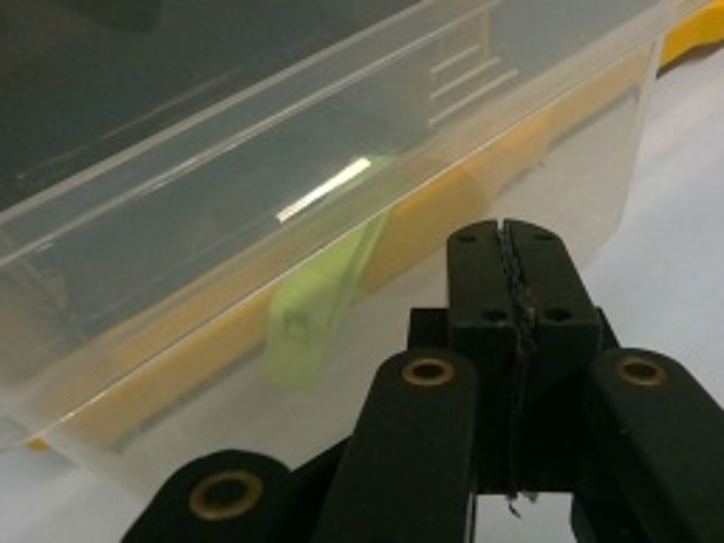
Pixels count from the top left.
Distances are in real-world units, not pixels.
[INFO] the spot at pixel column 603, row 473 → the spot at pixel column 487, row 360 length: 19 mm.
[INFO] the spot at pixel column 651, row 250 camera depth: 167 mm.
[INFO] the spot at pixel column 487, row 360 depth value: 79 mm.
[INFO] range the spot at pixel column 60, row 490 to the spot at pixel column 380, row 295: 90 mm.
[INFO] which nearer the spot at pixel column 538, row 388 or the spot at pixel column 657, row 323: The spot at pixel column 538, row 388.
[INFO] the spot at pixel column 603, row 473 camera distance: 70 mm.
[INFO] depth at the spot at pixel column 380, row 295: 172 mm.
